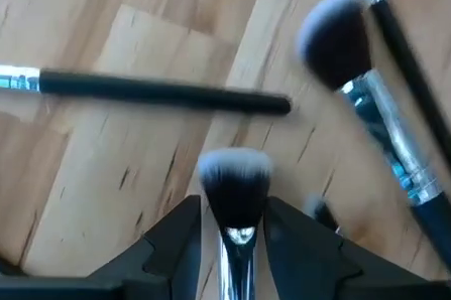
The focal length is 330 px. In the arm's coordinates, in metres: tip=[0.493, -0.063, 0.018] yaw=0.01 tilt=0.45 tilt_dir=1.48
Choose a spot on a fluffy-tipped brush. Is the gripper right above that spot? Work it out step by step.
Fluffy-tipped brush: at (235, 190)
Going straight down, the gripper lands at: (238, 214)
Offset right in the picture: about -0.004 m
Offset up in the picture: about 0.008 m
Picture right, in the arm's axes = (cos(yaw), sin(yaw)) = (cos(0.01), sin(0.01)) = (1.000, 0.010)
Picture up, in the arm's axes = (-sin(yaw), cos(yaw)) = (-0.010, 1.000)
Move = offset right * picture right + offset up * picture up = -0.004 * (1.000, 0.010) + 0.008 * (-0.010, 1.000) = (-0.004, 0.008) m
Target = tip + move = (0.493, -0.063) + (-0.004, 0.008) = (0.489, -0.055) m
Distance to move = sqrt((-0.004)^2 + 0.008^2) = 0.009 m
Lined up (within 0.02 m)? 0.009 < 0.02, so yes
